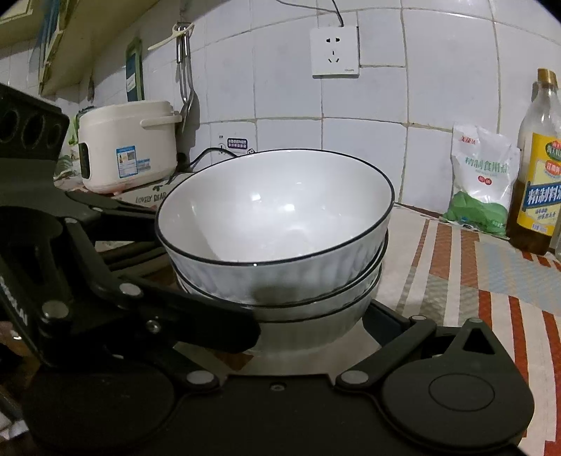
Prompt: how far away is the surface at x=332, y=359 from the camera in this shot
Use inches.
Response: 5.9 inches from the camera.

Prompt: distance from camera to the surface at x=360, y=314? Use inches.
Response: I'd say 4.3 inches.

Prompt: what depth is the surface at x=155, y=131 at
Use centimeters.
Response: Maybe 52.3 centimeters.

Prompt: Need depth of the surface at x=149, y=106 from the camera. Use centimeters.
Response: Roughly 48.8 centimeters.

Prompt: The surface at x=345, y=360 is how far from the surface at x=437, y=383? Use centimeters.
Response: Roughly 10.8 centimeters in a straight line.

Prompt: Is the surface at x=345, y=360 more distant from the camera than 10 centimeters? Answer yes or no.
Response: yes

